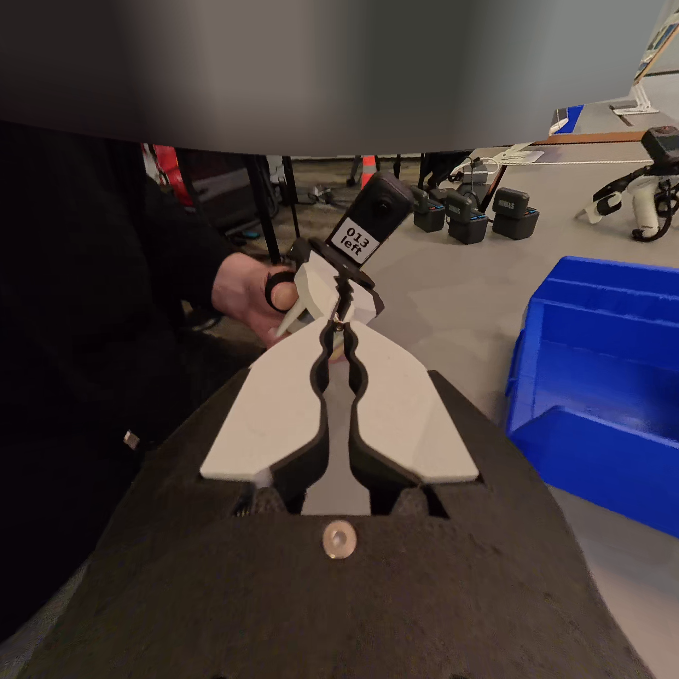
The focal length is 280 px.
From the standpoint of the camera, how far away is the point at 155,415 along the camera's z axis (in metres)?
0.27

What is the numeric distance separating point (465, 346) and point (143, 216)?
1.301 ft

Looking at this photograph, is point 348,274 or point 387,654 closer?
point 387,654

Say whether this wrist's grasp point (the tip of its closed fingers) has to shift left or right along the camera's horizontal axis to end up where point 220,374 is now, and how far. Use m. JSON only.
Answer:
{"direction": "left", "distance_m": 0.153}

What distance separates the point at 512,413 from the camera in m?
0.22

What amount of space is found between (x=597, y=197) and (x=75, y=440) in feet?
2.97

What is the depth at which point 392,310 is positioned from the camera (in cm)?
43.0

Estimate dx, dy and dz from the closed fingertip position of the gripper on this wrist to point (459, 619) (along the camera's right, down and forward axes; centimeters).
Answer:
(1.8, 4.9, -10.3)

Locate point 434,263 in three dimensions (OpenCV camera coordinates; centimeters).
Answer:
(17.8, -14.2, 53.6)

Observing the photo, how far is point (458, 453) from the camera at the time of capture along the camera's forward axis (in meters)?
0.07

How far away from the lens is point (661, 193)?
557 millimetres

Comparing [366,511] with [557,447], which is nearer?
[557,447]

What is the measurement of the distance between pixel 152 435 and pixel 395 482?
278mm

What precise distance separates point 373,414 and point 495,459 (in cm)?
3.1

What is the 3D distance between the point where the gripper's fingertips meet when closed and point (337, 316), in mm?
23

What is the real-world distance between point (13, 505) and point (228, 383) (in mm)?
201

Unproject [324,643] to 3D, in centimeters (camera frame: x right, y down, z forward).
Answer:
(-0.2, 4.2, 4.0)

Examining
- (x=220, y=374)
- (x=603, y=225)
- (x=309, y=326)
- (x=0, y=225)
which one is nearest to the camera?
(x=309, y=326)

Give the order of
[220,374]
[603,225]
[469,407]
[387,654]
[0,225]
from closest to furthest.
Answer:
[387,654]
[469,407]
[0,225]
[220,374]
[603,225]

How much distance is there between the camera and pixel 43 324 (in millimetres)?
183

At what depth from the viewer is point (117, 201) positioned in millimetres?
239

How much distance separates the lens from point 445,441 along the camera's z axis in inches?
2.83

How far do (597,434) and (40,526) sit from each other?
0.35 meters

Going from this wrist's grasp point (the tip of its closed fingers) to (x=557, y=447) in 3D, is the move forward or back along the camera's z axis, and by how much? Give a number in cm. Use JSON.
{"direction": "forward", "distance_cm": 4.5}

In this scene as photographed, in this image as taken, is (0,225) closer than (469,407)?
No

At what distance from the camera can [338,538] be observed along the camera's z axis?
0.173ft

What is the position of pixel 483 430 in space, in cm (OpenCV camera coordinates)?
(3.8, 2.4, 7.5)
